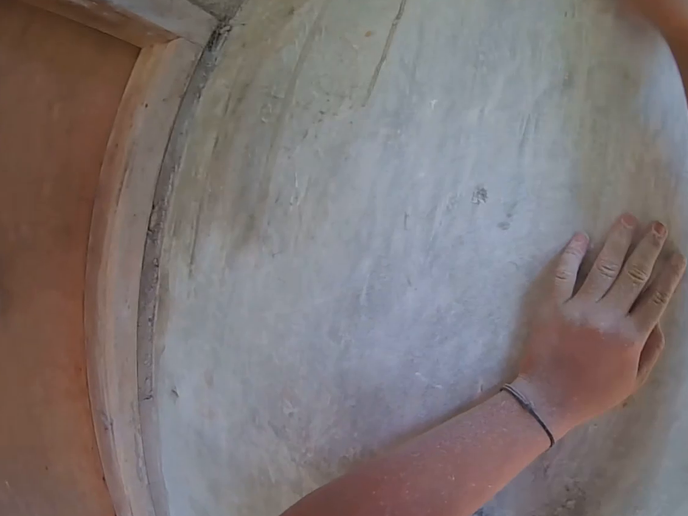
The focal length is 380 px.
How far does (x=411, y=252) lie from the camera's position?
0.904 ft

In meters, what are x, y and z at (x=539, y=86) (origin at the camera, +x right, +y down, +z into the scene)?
(0.136, -0.131, 0.228)

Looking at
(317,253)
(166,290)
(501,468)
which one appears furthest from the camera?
(166,290)

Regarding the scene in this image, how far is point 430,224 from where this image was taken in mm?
268

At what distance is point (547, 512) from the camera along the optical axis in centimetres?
22.1

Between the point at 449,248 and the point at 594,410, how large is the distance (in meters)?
0.151

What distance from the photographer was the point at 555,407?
18.8 centimetres

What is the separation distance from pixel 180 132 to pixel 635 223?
44.4cm

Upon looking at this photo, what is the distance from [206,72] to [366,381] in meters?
0.370

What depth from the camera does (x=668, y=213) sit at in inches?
7.24

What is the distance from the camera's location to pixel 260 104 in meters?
0.345

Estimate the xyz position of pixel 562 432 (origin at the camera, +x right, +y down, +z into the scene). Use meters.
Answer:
(0.129, 0.110, 0.184)

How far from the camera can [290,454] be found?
0.340 metres

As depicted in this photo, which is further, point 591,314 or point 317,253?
point 317,253

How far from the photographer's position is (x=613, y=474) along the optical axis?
0.648ft

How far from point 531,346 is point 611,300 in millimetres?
63

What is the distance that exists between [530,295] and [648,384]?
0.379ft

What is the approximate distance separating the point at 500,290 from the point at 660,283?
4.46 inches

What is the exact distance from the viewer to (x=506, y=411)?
199 mm

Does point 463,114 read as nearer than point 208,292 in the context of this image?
Yes

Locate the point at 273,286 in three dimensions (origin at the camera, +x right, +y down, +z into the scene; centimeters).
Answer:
(-6.5, 2.5, 33.8)

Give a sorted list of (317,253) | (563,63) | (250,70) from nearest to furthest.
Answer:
(563,63), (317,253), (250,70)
